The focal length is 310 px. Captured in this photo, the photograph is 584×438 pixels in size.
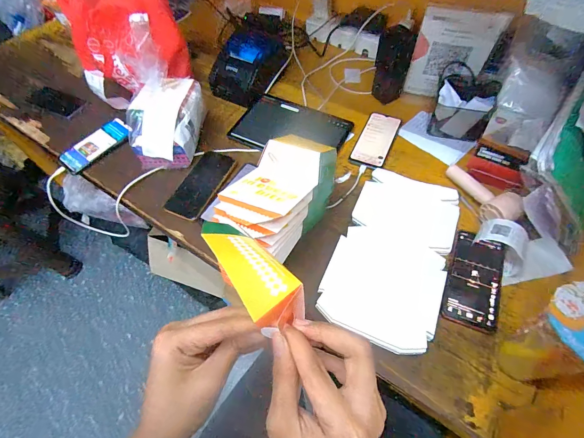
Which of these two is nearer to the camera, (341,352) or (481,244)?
(341,352)

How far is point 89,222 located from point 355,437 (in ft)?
4.89

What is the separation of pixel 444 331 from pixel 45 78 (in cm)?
131.3

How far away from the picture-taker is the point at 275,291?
0.24 meters

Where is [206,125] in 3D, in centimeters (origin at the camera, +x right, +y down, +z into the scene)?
(-20.2, -22.1, 73.8)

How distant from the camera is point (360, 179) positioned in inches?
25.21

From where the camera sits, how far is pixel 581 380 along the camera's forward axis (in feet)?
1.20

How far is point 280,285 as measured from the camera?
246mm

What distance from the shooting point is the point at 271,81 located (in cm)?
80.6

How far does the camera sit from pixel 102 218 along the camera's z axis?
137.8cm

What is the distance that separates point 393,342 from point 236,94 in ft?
2.11

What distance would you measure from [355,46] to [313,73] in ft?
0.49

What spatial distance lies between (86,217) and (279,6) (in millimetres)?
1128

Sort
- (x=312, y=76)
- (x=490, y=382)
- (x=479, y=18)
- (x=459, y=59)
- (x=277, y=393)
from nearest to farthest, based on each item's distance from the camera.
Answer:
1. (x=277, y=393)
2. (x=490, y=382)
3. (x=479, y=18)
4. (x=459, y=59)
5. (x=312, y=76)

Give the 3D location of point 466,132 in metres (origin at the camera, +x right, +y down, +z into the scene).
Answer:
(0.356, -0.176, 0.636)

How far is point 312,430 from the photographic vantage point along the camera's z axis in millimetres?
206

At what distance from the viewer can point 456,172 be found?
0.60m

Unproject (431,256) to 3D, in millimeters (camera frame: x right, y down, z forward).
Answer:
(239, 64, 534)

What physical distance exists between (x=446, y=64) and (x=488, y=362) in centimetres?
58.3

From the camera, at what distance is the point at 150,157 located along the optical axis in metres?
0.66

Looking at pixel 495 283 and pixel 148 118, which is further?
pixel 148 118

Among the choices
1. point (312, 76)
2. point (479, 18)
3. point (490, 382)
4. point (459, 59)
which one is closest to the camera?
point (490, 382)

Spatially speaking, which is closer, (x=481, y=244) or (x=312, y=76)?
(x=481, y=244)
